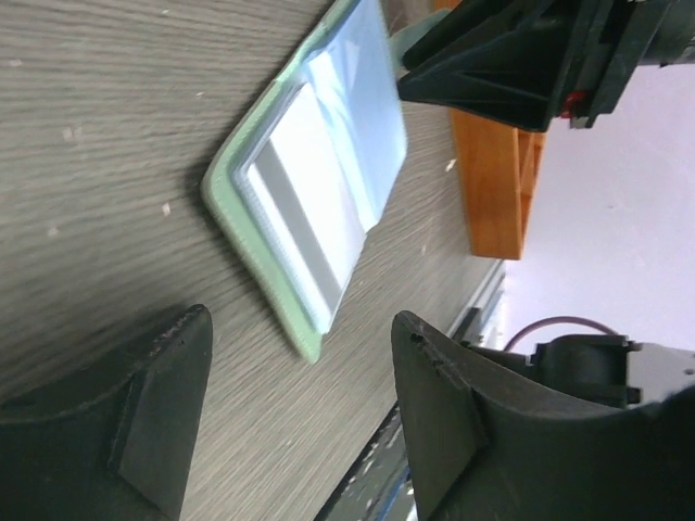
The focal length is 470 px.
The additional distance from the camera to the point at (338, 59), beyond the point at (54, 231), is 95 millimetres.
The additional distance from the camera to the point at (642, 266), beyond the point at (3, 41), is 561 millimetres.
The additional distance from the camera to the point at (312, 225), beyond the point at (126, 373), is 98 millimetres.
